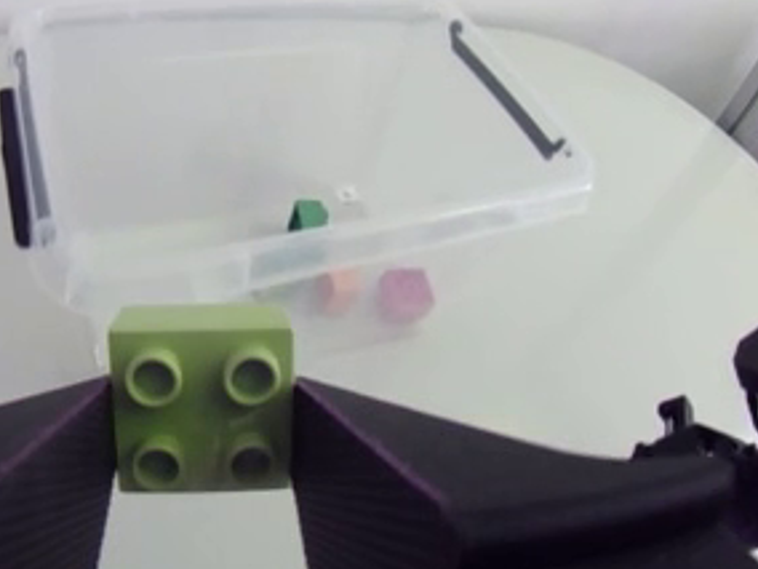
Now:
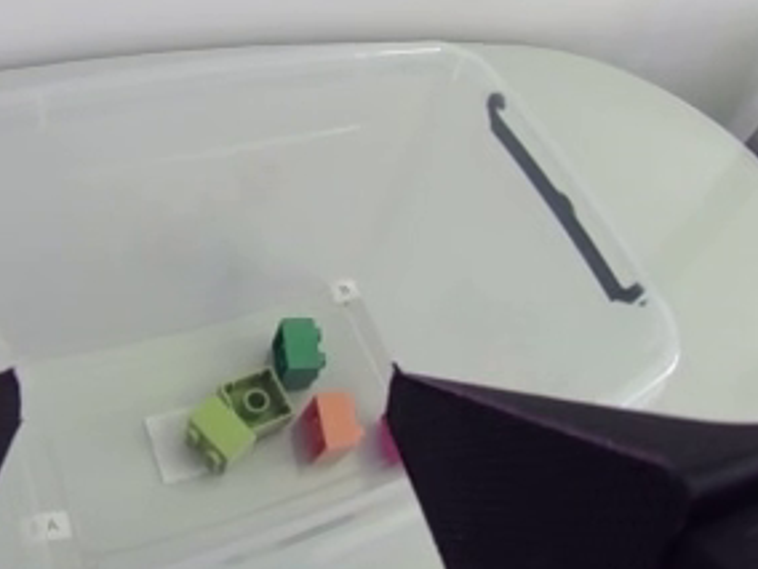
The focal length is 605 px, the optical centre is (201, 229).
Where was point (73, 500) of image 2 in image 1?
hidden
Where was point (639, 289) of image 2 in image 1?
[563, 142]
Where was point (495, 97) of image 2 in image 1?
[455, 23]
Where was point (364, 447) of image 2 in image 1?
[364, 306]
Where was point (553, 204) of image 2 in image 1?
[497, 93]
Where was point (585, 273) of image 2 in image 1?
[522, 138]
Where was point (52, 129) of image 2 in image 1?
[139, 25]
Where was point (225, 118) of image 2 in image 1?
[258, 28]
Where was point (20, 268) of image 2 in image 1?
[100, 138]
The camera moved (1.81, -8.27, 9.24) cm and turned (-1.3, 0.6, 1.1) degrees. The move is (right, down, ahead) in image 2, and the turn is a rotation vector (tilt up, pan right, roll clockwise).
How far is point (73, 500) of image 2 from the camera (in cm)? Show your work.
In image 1: hidden, so can't triangulate
Depth ≈ 29.6 cm
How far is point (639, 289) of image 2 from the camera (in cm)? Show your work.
In image 1: (563, 142)
Lens distortion: too large to triangulate
Depth ≈ 20.0 cm
